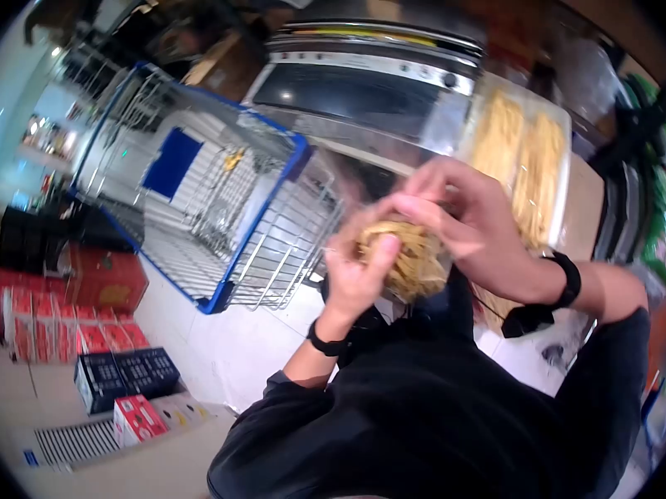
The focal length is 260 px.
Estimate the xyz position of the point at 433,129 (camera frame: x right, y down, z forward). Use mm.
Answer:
(171, -204, 376)

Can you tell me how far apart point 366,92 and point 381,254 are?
348mm

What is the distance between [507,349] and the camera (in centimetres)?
96.4

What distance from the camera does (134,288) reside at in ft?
5.01

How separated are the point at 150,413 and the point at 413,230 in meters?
1.54

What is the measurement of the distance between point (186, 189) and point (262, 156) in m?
0.34

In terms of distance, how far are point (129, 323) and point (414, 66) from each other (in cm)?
239.7

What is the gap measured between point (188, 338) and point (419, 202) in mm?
1762

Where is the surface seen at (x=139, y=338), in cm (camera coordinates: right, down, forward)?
(-153.7, 71.2, 152.1)

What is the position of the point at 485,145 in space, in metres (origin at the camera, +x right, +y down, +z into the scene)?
(0.283, -0.193, 0.387)

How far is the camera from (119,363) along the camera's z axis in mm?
1032

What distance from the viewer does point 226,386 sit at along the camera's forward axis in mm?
1348

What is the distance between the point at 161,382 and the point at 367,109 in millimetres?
1825

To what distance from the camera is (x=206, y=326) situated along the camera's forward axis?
4.684 feet

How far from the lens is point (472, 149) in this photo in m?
0.41

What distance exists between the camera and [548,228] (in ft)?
1.14

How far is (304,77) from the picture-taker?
1.535ft

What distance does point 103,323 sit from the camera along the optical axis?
127.1 cm
